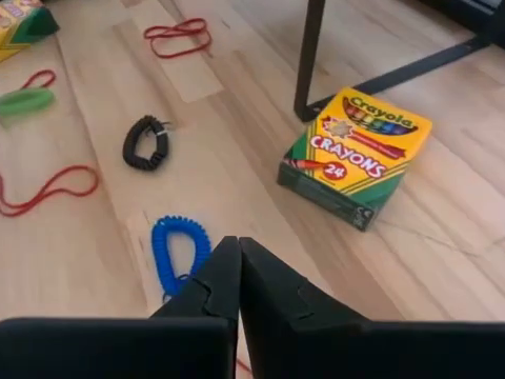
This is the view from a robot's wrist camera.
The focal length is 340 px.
The crayon box seen at (343,166), when compared with the blue coil in the photo, sits on the right.
Along the image's vertical axis, the crayon box seen at (343,166) is displaced from the blue coil in this direction: up.
